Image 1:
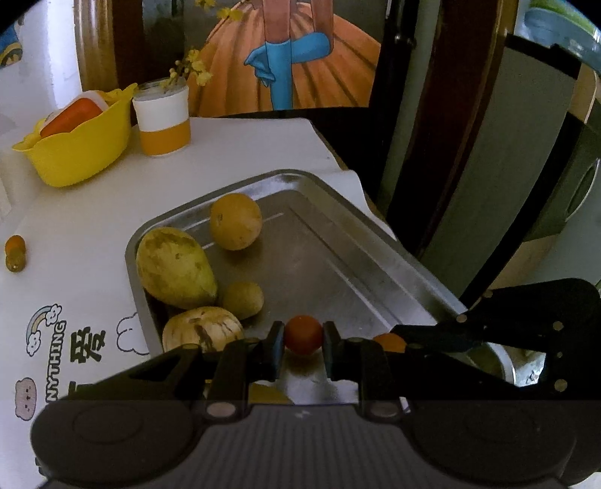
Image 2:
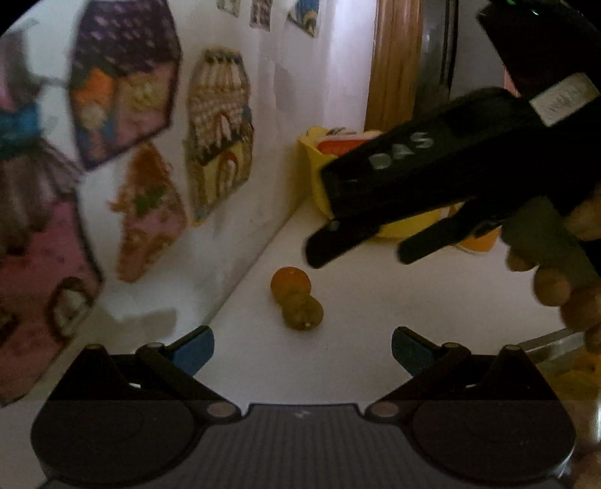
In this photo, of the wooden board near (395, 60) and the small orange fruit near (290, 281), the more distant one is the wooden board.
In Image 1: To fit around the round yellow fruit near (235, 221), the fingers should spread 4.4 cm.
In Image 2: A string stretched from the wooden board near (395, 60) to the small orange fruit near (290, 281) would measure 37.3 cm.
